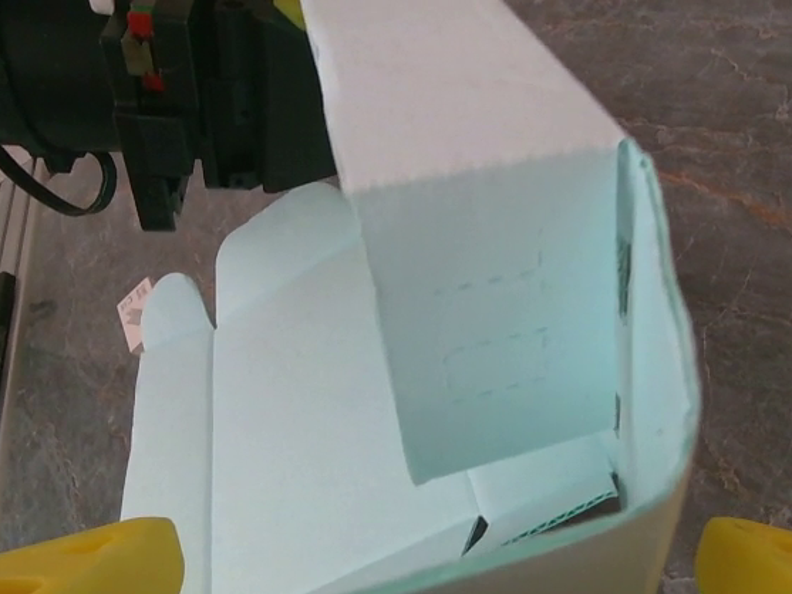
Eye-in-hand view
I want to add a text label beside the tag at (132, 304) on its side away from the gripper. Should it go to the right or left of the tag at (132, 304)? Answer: left
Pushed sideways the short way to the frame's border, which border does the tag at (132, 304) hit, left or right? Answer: left
